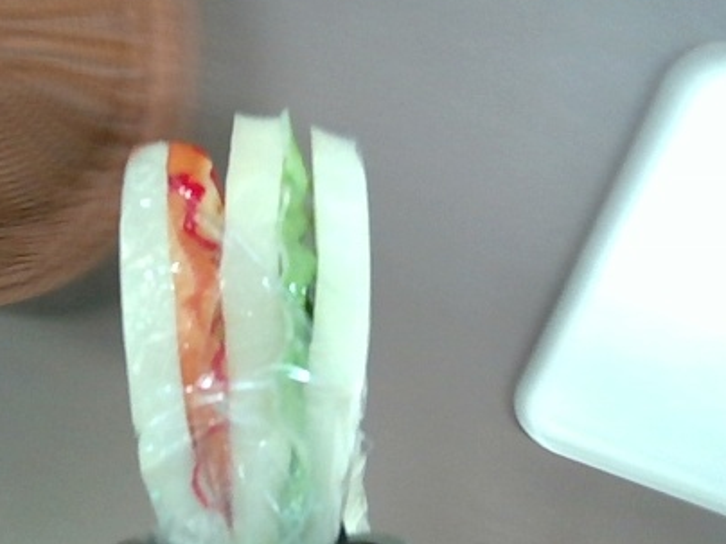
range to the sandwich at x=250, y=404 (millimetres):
118
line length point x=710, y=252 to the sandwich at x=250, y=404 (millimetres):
390
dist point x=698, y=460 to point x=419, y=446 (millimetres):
186
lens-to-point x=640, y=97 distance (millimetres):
407
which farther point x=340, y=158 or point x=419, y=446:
point x=419, y=446
